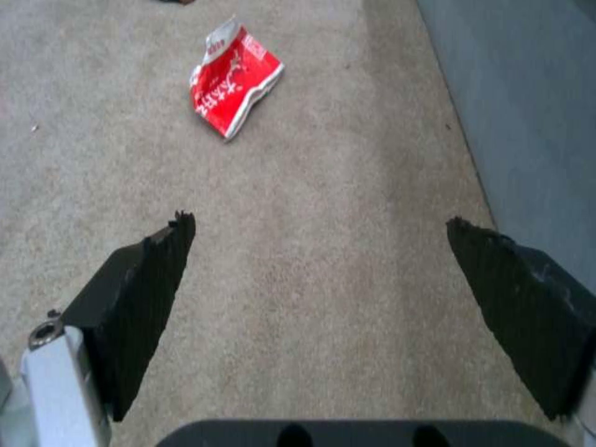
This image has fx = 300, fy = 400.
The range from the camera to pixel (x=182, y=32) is 556mm.
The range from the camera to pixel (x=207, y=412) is 234mm.
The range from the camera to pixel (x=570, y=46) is 235mm.
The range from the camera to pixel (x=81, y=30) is 537mm.
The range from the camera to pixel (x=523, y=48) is 294mm.
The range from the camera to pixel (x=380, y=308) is 288mm.
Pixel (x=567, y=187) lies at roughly 240mm from the camera.
